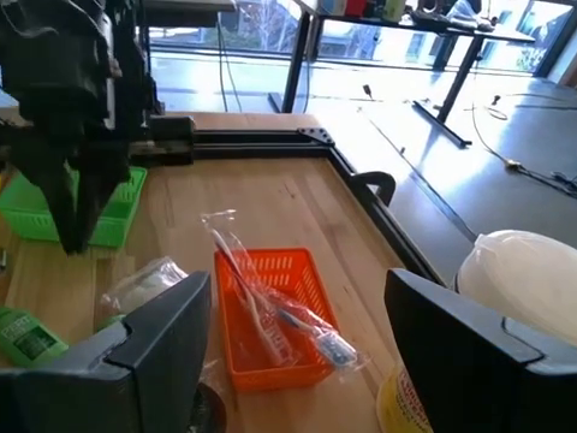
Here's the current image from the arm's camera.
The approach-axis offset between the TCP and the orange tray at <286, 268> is 318 mm.
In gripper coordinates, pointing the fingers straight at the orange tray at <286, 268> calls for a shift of 11 mm to the right and 167 mm down.
